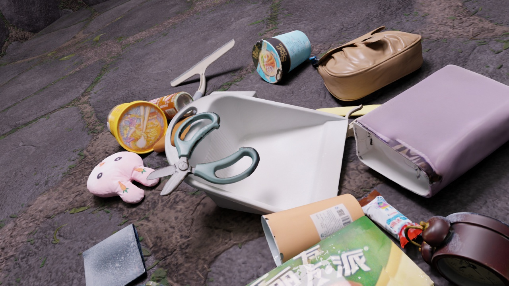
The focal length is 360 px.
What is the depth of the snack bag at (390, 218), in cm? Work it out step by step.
Edges: (367, 195), (414, 238)
True span ≈ 8.5 cm
Span in the image = √((414 - 367)² + (238 - 195)²) = 64 px
Distance = focal length · true span / span in the image = 360 · 8.5 / 64 = 47.8 cm
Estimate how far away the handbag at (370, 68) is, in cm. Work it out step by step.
Edges: (324, 82), (421, 37)
True span ≈ 22.1 cm
Span in the image = √((421 - 324)² + (82 - 37)²) = 107 px
Distance = focal length · true span / span in the image = 360 · 22.1 / 107 = 74.4 cm
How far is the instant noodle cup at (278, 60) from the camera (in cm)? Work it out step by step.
Edges: (254, 64), (311, 48)
True span ≈ 14.7 cm
Span in the image = √((311 - 254)² + (64 - 48)²) = 59 px
Distance = focal length · true span / span in the image = 360 · 14.7 / 59 = 89.7 cm
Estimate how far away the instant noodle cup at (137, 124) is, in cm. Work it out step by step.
Edges: (107, 126), (167, 126)
True span ≈ 14.1 cm
Span in the image = 167 - 107 = 60 px
Distance = focal length · true span / span in the image = 360 · 14.1 / 60 = 84.6 cm
